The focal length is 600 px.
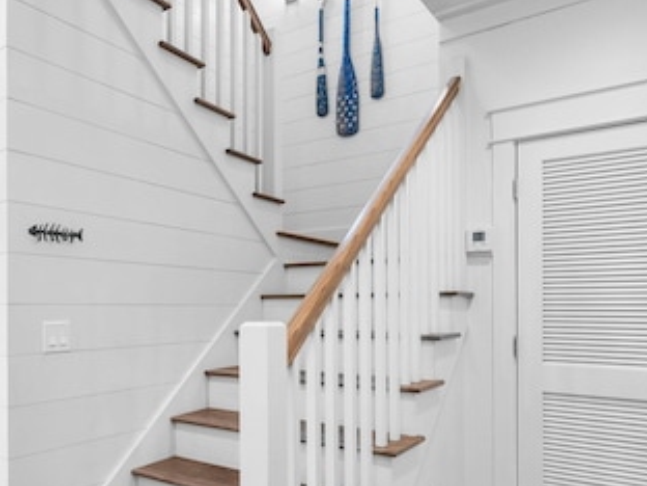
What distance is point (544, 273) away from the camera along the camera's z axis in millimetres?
2859

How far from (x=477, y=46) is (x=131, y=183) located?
1.79 metres

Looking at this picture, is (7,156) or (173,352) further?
(173,352)

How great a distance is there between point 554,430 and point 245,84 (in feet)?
7.90

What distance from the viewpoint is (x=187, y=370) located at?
8.90 feet

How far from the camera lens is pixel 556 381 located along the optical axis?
109 inches

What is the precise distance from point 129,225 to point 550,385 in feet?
6.52

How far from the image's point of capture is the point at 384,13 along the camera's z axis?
396 centimetres

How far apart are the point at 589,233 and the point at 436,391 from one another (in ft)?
3.15

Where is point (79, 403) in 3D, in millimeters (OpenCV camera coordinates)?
(-944, 621, 2160)

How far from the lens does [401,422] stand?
7.58 ft

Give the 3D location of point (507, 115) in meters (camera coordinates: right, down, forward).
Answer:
(0.82, -0.57, 2.99)

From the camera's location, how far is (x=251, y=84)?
3566 mm

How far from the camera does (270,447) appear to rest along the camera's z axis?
57.4 inches

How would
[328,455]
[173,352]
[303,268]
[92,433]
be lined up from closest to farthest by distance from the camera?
1. [328,455]
2. [92,433]
3. [173,352]
4. [303,268]

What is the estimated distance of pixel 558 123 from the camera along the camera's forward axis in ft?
9.38

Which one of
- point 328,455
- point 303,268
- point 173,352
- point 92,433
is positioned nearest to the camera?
point 328,455

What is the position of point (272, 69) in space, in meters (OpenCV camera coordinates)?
(-0.38, -1.18, 4.32)

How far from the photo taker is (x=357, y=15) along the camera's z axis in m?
4.06

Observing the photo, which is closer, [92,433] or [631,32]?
[92,433]

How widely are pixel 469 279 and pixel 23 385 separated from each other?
2.06 metres

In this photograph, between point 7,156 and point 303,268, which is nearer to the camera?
point 7,156

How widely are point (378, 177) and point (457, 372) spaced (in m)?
1.47
